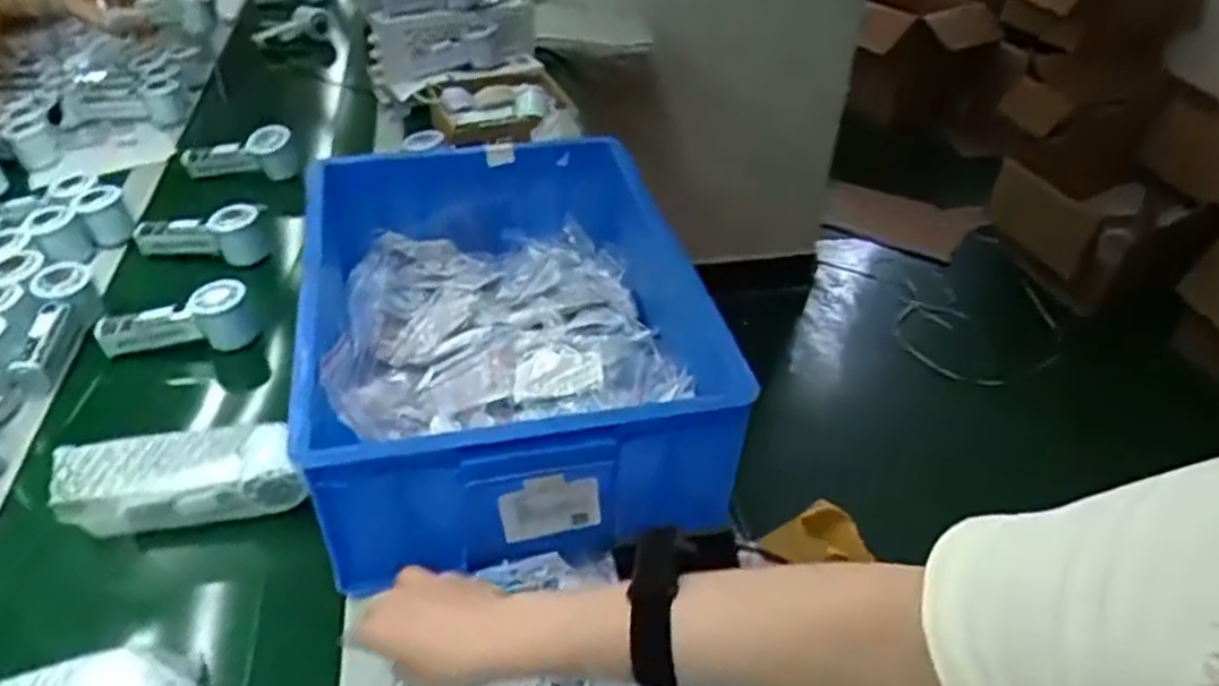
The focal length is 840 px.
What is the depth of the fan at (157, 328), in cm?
91.9
